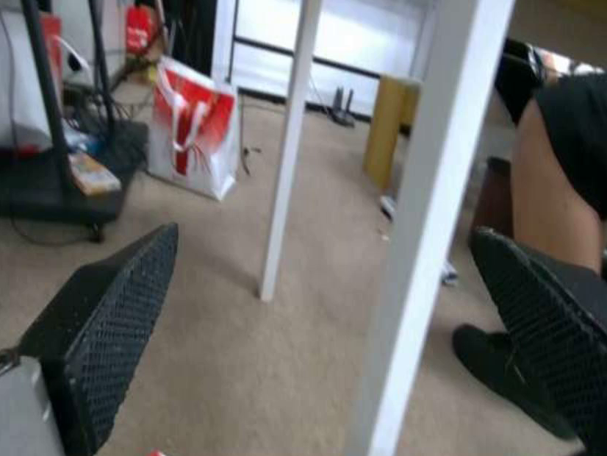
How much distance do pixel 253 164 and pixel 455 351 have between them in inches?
41.98

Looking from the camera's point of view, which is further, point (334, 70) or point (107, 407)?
point (334, 70)

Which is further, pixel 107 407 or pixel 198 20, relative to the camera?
pixel 198 20

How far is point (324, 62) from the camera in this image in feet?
8.934

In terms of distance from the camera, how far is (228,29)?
2.672 m

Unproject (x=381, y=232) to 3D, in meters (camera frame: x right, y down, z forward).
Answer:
(0.302, 0.014, 1.390)

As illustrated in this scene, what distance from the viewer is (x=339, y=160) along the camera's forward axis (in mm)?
2065

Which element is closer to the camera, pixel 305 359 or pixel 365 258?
pixel 305 359

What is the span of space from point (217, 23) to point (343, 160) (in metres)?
1.334

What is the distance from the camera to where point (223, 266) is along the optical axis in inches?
38.08

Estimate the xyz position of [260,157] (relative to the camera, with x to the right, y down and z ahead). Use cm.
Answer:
(-21.2, -26.3, 176.3)

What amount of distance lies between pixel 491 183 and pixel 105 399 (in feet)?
5.171

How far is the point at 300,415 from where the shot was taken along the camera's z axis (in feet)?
2.145

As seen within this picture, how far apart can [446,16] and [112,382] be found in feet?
0.783

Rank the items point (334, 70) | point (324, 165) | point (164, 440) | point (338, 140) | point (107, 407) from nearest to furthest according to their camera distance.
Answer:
point (107, 407) → point (164, 440) → point (324, 165) → point (338, 140) → point (334, 70)

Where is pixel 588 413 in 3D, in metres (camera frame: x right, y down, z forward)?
(0.061, 0.030, 0.078)

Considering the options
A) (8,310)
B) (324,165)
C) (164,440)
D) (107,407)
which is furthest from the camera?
(324,165)

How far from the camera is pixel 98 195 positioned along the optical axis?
36.82 inches

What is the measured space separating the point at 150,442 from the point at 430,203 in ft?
1.696

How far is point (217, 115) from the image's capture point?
1.189 m

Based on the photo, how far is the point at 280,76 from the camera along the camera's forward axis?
2886mm

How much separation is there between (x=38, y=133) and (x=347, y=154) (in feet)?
5.281

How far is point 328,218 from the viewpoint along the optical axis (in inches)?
54.32
